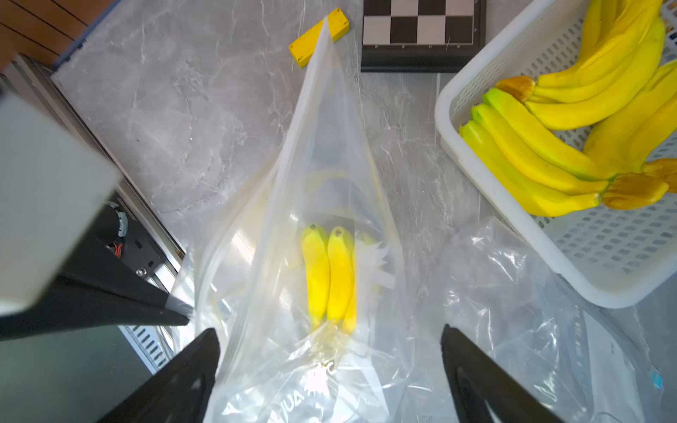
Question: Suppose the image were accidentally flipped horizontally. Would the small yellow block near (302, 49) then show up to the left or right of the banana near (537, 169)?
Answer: right

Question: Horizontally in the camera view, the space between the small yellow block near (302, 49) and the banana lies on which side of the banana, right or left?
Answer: left

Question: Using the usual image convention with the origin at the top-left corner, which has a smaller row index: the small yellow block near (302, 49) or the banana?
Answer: the small yellow block

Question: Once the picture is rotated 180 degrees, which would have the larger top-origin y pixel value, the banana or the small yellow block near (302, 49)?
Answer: the small yellow block

